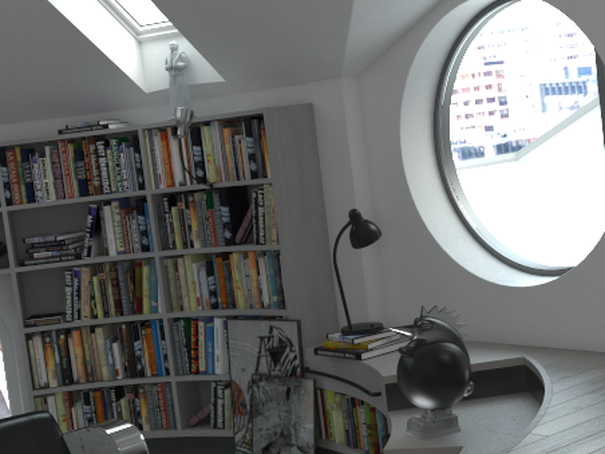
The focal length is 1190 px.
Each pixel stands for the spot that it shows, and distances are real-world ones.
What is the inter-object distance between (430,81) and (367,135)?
0.48 meters

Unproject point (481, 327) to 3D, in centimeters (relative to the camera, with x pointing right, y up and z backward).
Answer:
(94, -53, -620)

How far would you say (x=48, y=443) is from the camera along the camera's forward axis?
5.68 m

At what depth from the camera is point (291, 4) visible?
19.5ft

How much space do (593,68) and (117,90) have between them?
29432 millimetres

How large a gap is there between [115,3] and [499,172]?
762 inches

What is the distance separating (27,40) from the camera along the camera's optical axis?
687 centimetres

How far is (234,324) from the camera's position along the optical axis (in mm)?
6961

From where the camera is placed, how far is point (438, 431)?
16.8 ft

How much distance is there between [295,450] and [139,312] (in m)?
1.40

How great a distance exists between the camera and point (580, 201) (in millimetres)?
25092

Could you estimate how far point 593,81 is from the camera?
34.9 meters

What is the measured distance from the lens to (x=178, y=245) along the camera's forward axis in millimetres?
7183

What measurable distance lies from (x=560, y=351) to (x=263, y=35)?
2295 millimetres

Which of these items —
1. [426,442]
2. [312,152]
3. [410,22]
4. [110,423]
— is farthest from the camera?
[312,152]

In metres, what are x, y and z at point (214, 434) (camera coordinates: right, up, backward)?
(-0.53, -1.26, -7.19)

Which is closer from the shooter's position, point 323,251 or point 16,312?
point 323,251

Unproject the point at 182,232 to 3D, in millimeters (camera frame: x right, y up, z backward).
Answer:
(-722, -33, -7167)

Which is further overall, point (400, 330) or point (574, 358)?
point (574, 358)

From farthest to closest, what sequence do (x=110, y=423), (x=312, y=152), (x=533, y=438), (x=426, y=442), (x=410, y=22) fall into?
(x=312, y=152) → (x=410, y=22) → (x=110, y=423) → (x=426, y=442) → (x=533, y=438)

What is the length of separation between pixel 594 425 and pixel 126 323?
12.0ft

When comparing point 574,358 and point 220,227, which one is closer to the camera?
point 574,358

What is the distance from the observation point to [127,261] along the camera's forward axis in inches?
292
